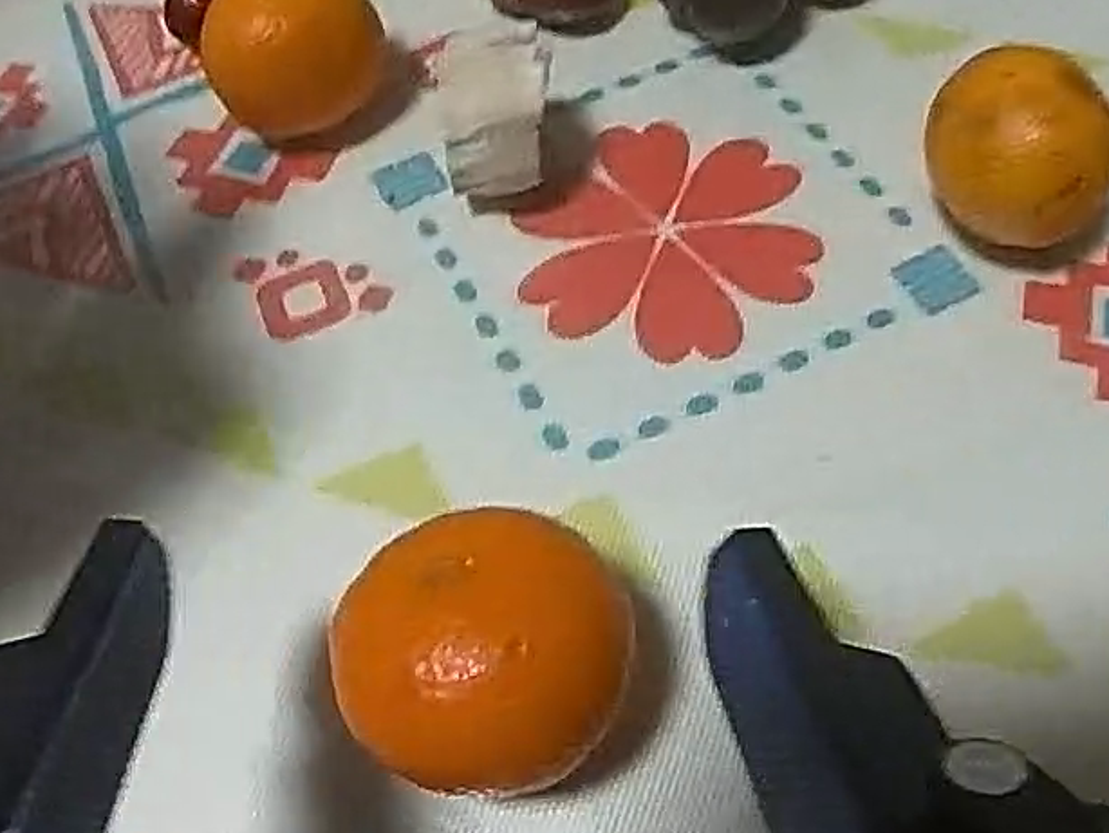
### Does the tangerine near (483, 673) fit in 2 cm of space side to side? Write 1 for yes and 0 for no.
0

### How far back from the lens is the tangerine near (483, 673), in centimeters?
11.4

